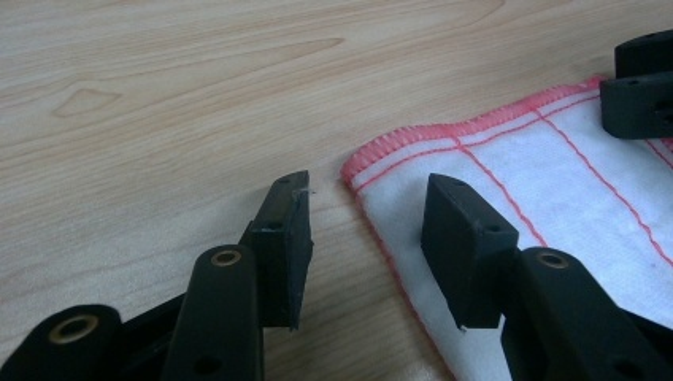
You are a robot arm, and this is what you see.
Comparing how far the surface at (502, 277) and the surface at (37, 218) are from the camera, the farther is the surface at (37, 218).
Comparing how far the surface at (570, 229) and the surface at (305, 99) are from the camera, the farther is the surface at (305, 99).
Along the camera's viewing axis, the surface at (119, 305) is 3.7 inches out.
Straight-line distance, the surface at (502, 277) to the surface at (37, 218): 5.0 inches.
